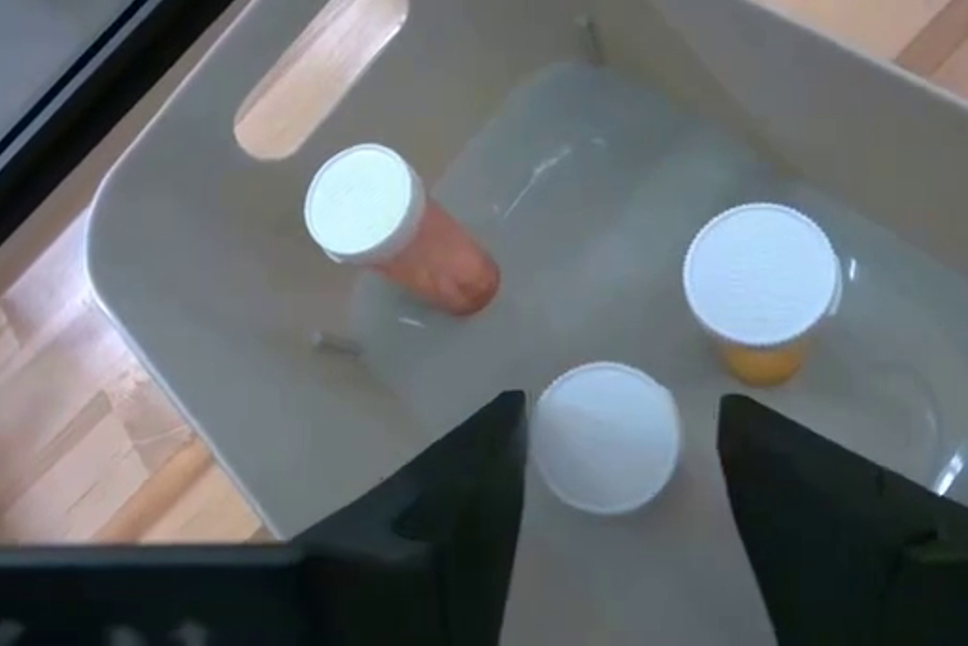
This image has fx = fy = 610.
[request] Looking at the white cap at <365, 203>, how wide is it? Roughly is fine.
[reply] 0.03m.
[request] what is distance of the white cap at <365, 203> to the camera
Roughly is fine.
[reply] 0.14m.
